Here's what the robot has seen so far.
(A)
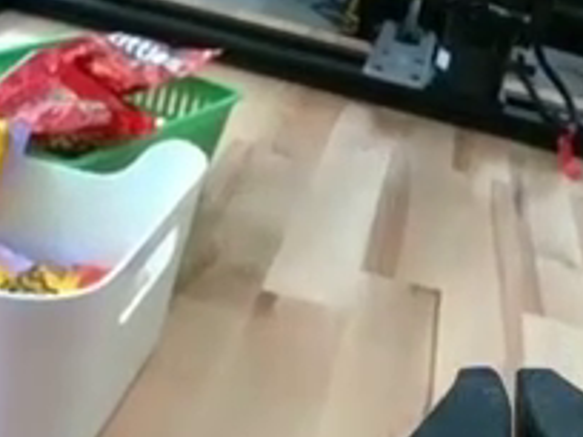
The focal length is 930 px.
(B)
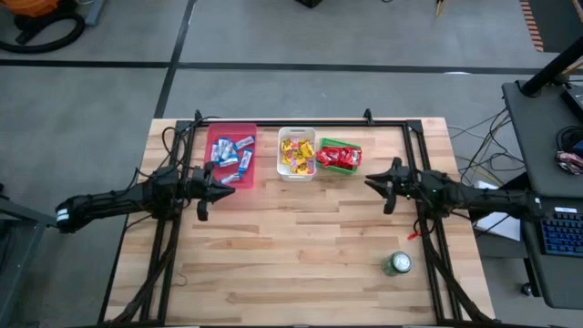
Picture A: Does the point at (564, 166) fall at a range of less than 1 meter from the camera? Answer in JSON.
{"estimate": true}
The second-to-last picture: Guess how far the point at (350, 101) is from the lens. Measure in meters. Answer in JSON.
{"estimate_m": 0.732}
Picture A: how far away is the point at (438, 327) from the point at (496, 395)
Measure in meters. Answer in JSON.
{"estimate_m": 0.358}
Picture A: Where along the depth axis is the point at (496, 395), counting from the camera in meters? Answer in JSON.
{"estimate_m": 0.095}
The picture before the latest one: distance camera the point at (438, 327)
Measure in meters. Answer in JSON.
{"estimate_m": 0.447}
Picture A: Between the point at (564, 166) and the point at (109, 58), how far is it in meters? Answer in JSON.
{"estimate_m": 0.358}
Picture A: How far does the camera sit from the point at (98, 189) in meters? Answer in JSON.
{"estimate_m": 0.395}
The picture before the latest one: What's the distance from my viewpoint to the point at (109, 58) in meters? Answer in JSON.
{"estimate_m": 0.508}
